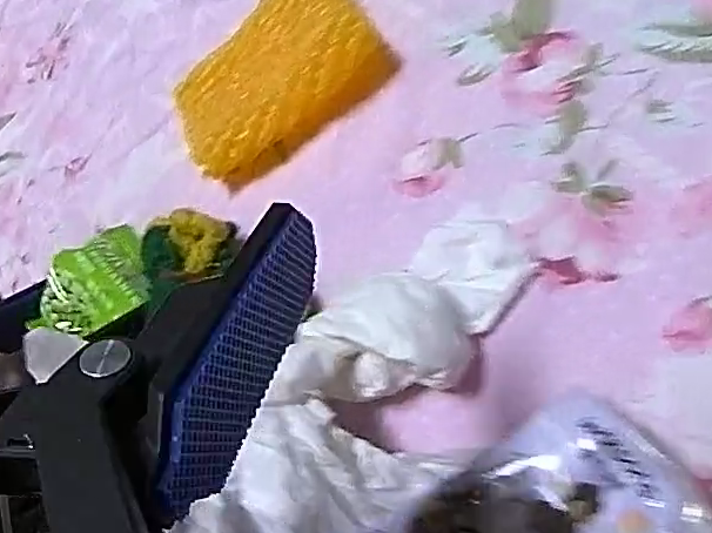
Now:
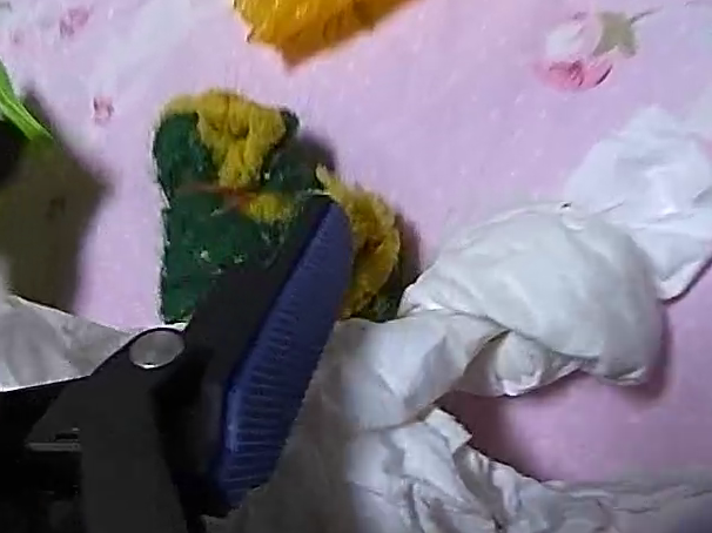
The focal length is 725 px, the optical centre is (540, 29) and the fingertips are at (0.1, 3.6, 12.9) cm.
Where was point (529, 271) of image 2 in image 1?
[370, 308]
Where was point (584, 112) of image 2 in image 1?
[427, 211]
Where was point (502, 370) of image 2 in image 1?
[361, 379]
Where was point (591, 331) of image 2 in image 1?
[410, 349]
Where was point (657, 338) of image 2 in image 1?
[466, 358]
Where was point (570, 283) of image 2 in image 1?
[394, 314]
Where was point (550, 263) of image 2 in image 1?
[384, 303]
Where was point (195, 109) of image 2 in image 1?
[168, 223]
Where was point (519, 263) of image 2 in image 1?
[365, 304]
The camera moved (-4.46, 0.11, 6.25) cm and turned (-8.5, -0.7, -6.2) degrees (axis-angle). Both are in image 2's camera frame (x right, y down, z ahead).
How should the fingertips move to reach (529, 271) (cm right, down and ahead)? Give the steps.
Same point in image 1: (370, 308)
Lens distortion: too large to triangulate
Estimated depth ~ 11.2 cm
Right of the camera ~ -0.2 cm
Down from the camera ~ 3.9 cm
From the fingertips = (right, down, depth) - fingertips = (-0.2, 3.9, 11.2) - (0.1, 3.6, 12.9) = (-0.3, 0.3, -1.7) cm
Is that point where the fingertips would close? yes
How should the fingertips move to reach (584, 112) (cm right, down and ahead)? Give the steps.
Same point in image 1: (427, 211)
Lens distortion: small
Without the rotation = (427, 211) rotated by (8.5, 0.7, 6.2) degrees = (426, 88)
Disparity in x = 426 - 584 = -158 px
Pixels from centre = 426 - 540 = -114 px
Depth = (focal length * move right - pixels from centre * move ahead) / disparity = (725 * (-4.46) - (-114) * 6.25) / (-158) = (-3233.5 - (-712.5)) / (-158) = -2521 / (-158) = 16.0 cm
Right of the camera = (x - centre x) * depth / focal length = (584 - 540) * 16.0 / 725 = 1.0 cm
Down from the camera = (y - centre y) * depth / focal length = (112 - 29) * 16.0 / 725 = 1.8 cm
From the fingertips = (right, down, depth) - fingertips = (1.0, 1.8, 16.0) - (0.1, 3.6, 12.9) = (0.9, -1.8, 3.1) cm
Is that point where the fingertips would close? no
